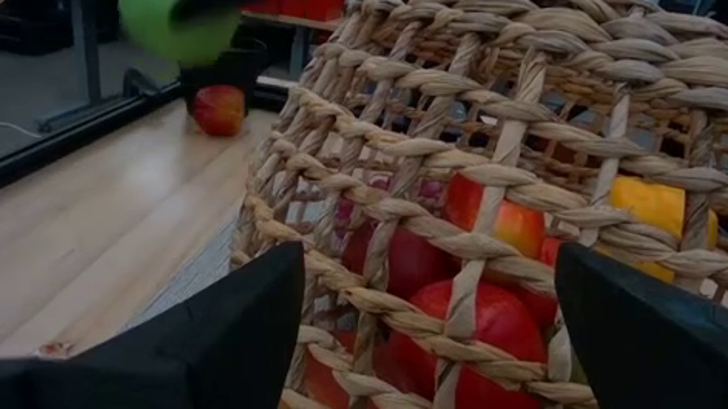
1. How far up or down in the gripper frame must the TCP shift to be aligned with the tan wicker basket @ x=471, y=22?
up: 4.9 cm
2. Relative to the gripper, is the tan wicker basket on the left? Return a boolean.
false
3. How much reach is still needed along the approach axis to get level with the tan wicker basket?
approximately 7.0 cm
